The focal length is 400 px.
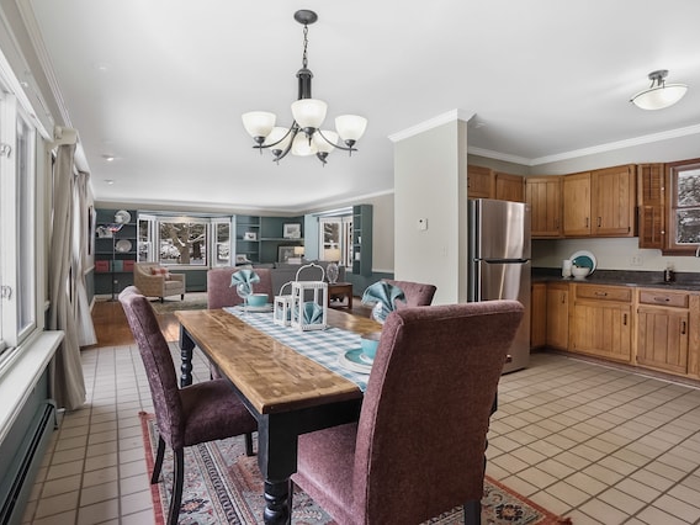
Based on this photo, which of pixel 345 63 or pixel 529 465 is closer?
pixel 529 465

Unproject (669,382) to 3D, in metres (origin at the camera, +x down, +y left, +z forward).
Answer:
(1.10, -2.92, 3.69)

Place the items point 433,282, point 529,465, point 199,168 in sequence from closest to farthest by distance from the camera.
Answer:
point 529,465 < point 433,282 < point 199,168

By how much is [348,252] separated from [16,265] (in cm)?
811

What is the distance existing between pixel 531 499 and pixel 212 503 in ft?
4.84

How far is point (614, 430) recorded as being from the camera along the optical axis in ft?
8.72

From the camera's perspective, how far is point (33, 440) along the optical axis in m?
2.10

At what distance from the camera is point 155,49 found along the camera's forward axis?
97.3 inches

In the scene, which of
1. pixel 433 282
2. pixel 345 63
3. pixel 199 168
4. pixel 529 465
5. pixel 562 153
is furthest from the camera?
pixel 199 168

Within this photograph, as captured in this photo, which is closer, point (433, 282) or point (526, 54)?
point (526, 54)

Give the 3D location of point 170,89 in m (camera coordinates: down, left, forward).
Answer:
(-1.32, 1.37, 3.08)

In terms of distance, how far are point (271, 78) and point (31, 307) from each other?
2158 millimetres

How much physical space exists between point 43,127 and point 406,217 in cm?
296

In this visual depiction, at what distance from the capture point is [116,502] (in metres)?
1.84

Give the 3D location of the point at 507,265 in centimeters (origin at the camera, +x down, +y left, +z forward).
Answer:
(3, -148, 382)

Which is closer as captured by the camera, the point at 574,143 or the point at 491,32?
the point at 491,32

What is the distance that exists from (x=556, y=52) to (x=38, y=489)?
3684 mm

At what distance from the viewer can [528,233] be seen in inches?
158

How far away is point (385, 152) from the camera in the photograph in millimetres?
4980

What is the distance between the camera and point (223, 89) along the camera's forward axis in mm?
3084

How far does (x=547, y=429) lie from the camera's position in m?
2.65

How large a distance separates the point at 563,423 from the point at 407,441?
86.2 inches

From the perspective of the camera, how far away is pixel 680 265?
4.03 m
